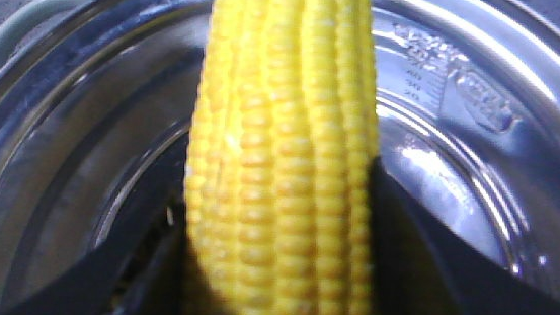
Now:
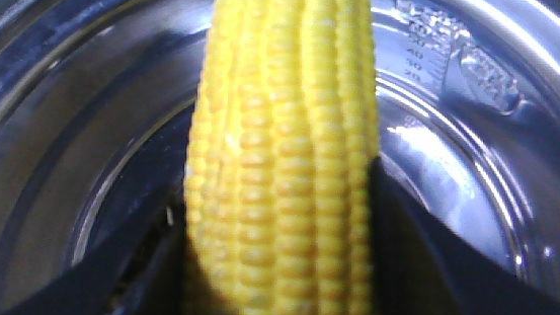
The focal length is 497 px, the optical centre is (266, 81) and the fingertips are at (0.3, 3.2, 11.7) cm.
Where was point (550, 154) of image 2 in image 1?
[543, 171]
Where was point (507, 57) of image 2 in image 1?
[500, 80]
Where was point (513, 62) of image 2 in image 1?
[505, 85]
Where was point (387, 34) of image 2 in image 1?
[387, 56]
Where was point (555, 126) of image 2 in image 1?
[547, 144]
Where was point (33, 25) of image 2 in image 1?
[57, 48]
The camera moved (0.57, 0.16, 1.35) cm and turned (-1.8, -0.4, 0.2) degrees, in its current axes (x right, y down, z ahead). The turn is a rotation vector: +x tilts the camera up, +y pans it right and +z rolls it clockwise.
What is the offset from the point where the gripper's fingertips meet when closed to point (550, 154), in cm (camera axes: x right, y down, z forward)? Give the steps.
In image 1: (543, 171)
Lens distortion: small
With the camera's turn undone = (543, 171) rotated by (1.8, 0.4, -0.2) degrees = (546, 154)
Parallax in x = 546 − 550 = -4 px, too small to triangulate
Depth ≈ 15.2 cm
Right of the camera = (x − centre x) × depth ÷ focal length = (550 − 266) × 15.2 ÷ 497 = 8.7 cm
Down from the camera = (y − centre y) × depth ÷ focal length = (154 − 81) × 15.2 ÷ 497 = 2.2 cm
From the fingertips = (right, down, depth) − fingertips = (8.7, 2.2, 15.2) − (0.3, 3.2, 11.7) = (8.4, -1.0, 3.5) cm
Between the fingers? no
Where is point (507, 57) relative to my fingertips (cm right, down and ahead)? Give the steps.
In image 1: (500, 80)
Lens distortion: small
With the camera's turn undone = (500, 80) rotated by (1.8, 0.4, -0.2) degrees = (504, 64)
Parallax in y = 64 − 57 = 7 px, too small to triangulate
Depth ≈ 16.0 cm
Right of the camera = (x − centre x) × depth ÷ focal length = (507 − 266) × 16.0 ÷ 497 = 7.8 cm
Down from the camera = (y − centre y) × depth ÷ focal length = (57 − 81) × 16.0 ÷ 497 = -0.8 cm
From the fingertips = (right, down, depth) − fingertips = (7.8, -0.8, 16.0) − (0.3, 3.2, 11.7) = (7.5, -4.0, 4.3) cm
Between the fingers? no
